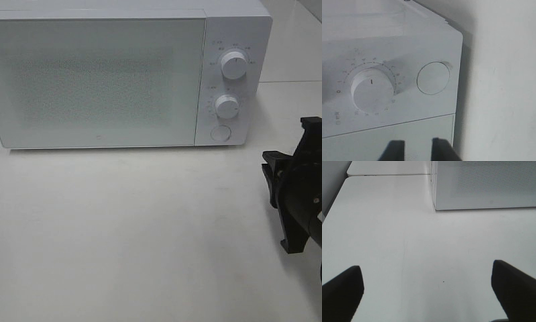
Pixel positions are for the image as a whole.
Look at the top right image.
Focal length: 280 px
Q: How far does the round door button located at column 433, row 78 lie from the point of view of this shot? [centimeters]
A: 27.7 cm.
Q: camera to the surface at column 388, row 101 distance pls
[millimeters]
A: 250 mm.
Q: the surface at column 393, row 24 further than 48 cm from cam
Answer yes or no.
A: No.
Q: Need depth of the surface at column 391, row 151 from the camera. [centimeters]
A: 10.2 cm.
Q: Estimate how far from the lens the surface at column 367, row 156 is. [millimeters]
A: 287 mm.
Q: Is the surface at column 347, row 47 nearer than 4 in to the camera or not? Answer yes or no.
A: No.
